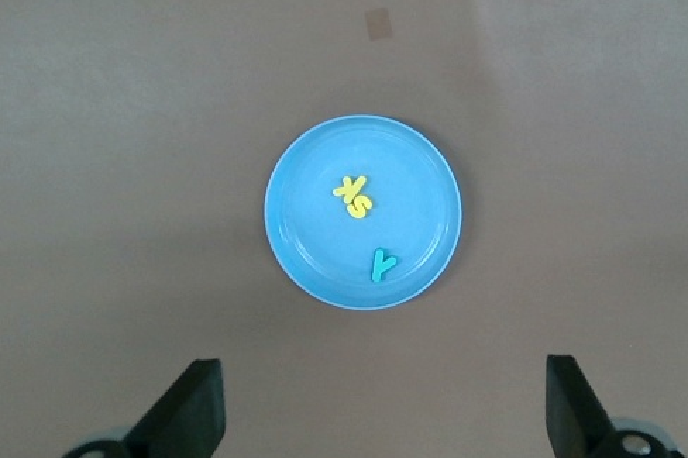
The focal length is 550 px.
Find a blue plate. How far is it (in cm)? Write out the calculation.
Position in the image: (371, 261)
Opposite edges: (265, 212), (461, 212)
Apparent span = 461 - 265 = 196 px
True span ≈ 19.7 cm
Depth = focal length × true span / apparent span = 550 × 19.7 / 196 = 55.3 cm
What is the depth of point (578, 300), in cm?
57.3
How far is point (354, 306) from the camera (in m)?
0.555
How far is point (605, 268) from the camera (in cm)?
57.0
